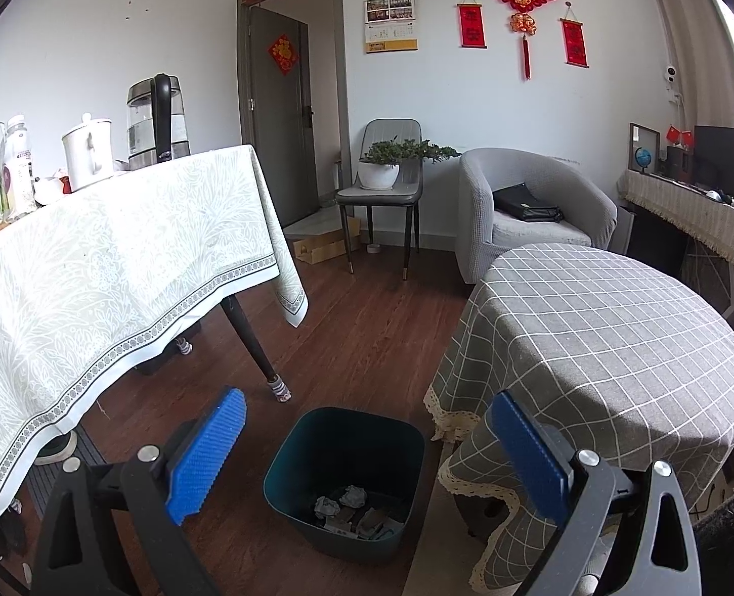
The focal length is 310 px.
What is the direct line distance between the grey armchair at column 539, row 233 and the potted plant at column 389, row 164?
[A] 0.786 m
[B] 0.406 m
A
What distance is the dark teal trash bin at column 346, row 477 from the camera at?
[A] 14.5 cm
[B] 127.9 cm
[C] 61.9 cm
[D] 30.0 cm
C
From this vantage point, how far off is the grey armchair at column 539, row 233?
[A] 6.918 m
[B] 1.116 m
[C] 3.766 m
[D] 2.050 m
B
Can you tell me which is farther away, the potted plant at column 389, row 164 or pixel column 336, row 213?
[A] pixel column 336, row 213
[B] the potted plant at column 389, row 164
A
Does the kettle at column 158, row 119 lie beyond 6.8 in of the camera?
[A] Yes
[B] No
A
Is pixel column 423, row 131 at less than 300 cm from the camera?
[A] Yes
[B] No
A
